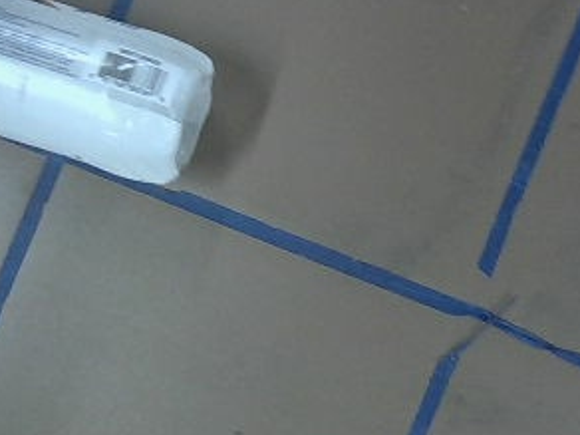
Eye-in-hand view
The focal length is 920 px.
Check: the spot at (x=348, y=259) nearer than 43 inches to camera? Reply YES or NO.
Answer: YES.
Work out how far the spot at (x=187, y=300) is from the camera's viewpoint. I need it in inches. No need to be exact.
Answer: That's 20 inches.
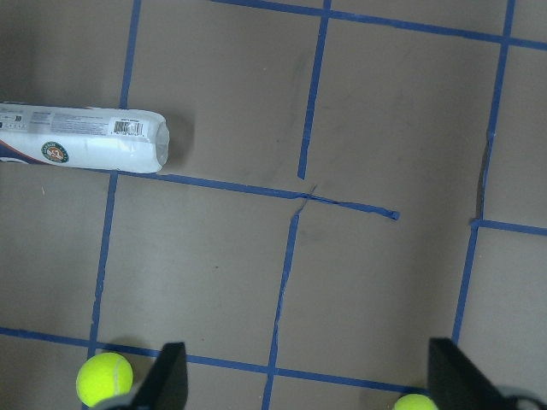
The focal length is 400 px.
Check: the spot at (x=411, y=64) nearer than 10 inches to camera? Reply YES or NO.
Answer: NO.
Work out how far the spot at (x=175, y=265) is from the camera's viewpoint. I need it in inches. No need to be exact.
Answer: That's 21 inches.
